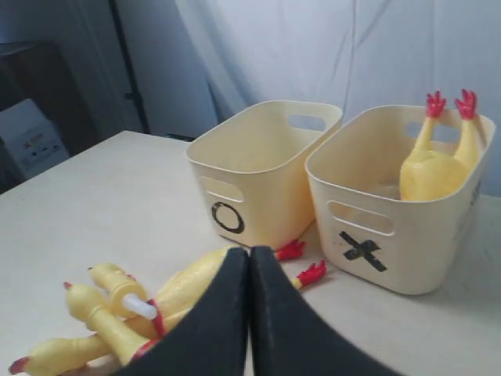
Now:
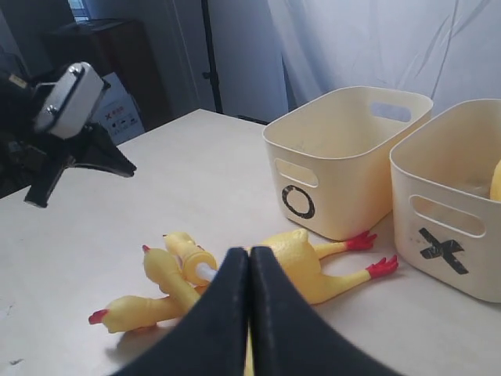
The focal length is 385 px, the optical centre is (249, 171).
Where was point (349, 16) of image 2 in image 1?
[263, 34]
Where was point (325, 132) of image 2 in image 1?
[249, 146]
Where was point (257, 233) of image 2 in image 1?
[188, 254]
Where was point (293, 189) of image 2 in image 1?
[221, 205]
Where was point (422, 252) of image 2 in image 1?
[345, 254]
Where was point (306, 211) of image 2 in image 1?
[236, 226]
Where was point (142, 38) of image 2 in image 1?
[58, 61]
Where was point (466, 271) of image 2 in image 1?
[385, 268]
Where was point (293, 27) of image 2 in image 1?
[212, 45]
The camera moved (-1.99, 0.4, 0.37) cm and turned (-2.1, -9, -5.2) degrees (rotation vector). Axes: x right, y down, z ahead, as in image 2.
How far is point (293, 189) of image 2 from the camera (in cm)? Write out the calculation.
Same point in image 1: (221, 205)
Lens distortion: small
With the camera's turn undone = (221, 205) rotated by (2.1, 9, 5.2) degrees = (279, 191)
Shift in x = 279 - 293 = -14 px
Pixels from centre = 279 - 249 = 30 px
Depth = (focal length * move right - pixels from centre * move ahead) / shift = (385 * (-1.99) - 30 * 0.37) / (-14) = (-766.15 - 11.1) / (-14) = -777.25 / (-14) = 55.5 cm
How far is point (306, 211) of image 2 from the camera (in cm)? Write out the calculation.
Same point in image 1: (236, 226)
Lens distortion: small
With the camera's turn undone = (236, 226) rotated by (2.1, 9, 5.2) degrees = (292, 213)
Shift in x = 292 - 306 = -14 px
Pixels from centre = 292 - 249 = 43 px
Depth = (focal length * move right - pixels from centre * move ahead) / shift = (385 * (-1.99) - 43 * 0.37) / (-14) = (-766.15 - 15.91) / (-14) = -782.06 / (-14) = 55.9 cm
